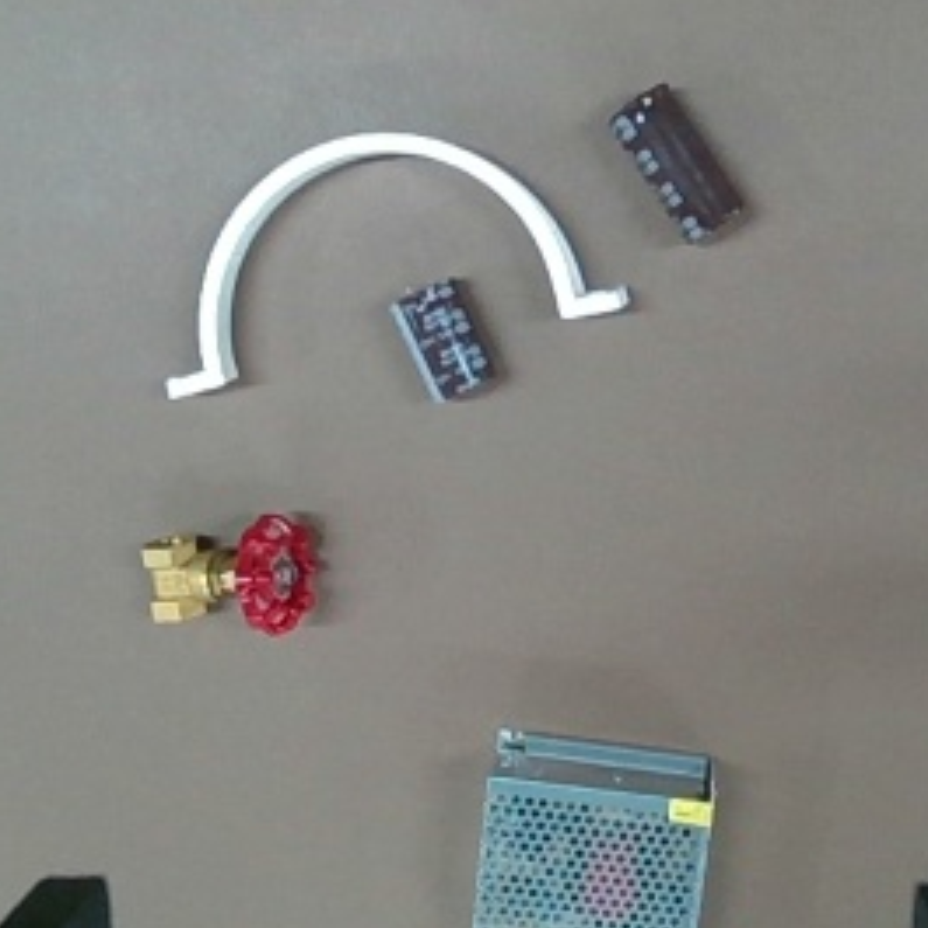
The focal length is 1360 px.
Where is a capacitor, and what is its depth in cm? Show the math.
Position in the image: (674, 162)
Opposite edges: (635, 100), (726, 233)
Size in the image = √((726 - 635)² + (233 - 100)²) = 161 px
Real size ≈ 6.5 cm
Depth = focal length · real size / size in the image = 1360 · 6.5 / 161 = 54.9 cm
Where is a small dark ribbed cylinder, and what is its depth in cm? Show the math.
Position in the image: (449, 341)
Opposite edges: (423, 289), (466, 396)
Size in the image = √((466 - 423)² + (396 - 289)²) = 115 px
Real size ≈ 4.8 cm
Depth = focal length · real size / size in the image = 1360 · 4.8 / 115 = 56.8 cm
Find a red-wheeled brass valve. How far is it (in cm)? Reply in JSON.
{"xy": [243, 576], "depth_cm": 57.4}
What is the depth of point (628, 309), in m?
0.59
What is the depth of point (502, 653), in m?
0.61
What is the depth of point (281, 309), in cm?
59.5
